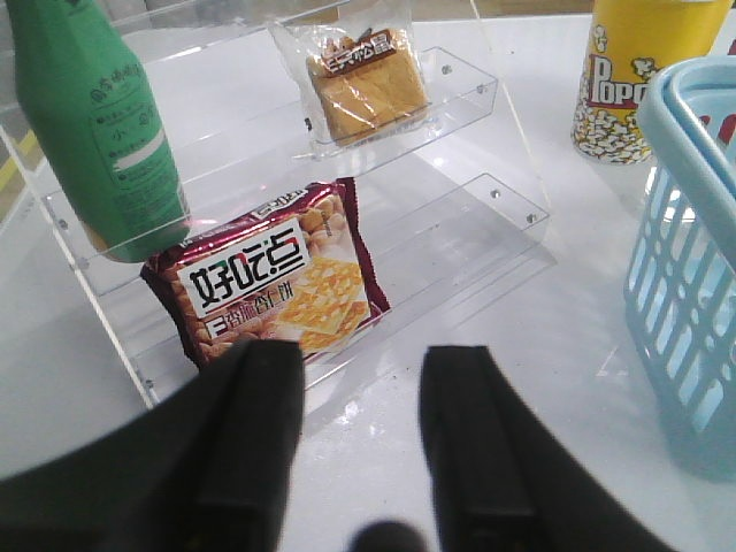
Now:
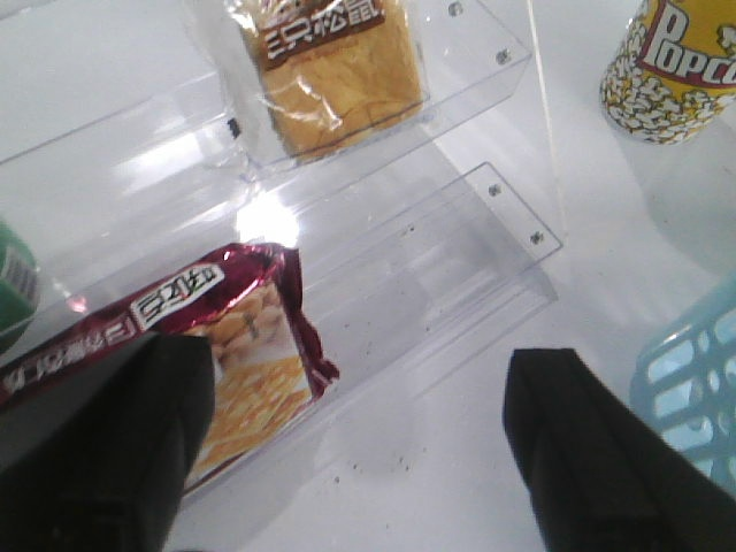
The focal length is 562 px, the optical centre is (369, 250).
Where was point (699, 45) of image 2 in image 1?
[624, 78]
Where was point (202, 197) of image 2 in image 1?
hidden
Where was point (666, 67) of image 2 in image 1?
[607, 100]
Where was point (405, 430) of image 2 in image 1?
hidden
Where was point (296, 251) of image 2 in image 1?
[352, 178]
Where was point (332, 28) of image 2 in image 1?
[365, 56]
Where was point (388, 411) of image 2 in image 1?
[430, 338]
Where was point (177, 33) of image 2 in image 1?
[262, 135]
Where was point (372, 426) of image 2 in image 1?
[418, 347]
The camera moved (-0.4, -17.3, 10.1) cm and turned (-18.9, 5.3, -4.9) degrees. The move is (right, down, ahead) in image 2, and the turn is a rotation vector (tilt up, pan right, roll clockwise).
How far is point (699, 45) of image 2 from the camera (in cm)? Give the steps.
In image 1: (624, 78)
Lens distortion: small
Corrected for the turn = (624, 78) rotated by (18.9, -5.3, 4.9) degrees = (623, -118)
Shift in y = -118 - 45 = -163 px
Pixels from centre = -118 - 250 = -368 px
Depth = (focal length * move down - pixels from centre * move ahead) / shift = (562 * (-17.3) - (-368) * 10.1) / (-163) = (-9722.6 - (-3716.8)) / (-163) = -6005.8 / (-163) = 36.8 cm
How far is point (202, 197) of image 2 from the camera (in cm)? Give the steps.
In image 1: hidden, so can't triangulate
Depth ~ 39.2 cm
